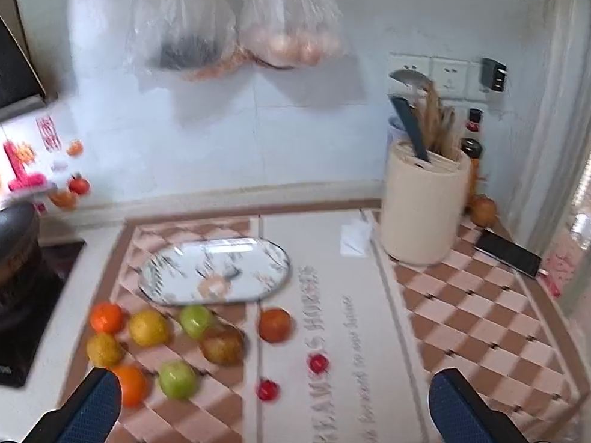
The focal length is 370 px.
Whats the length of the deer-patterned plate at column 218, row 270
Measure in mm. No need to be exact. about 283 millimetres
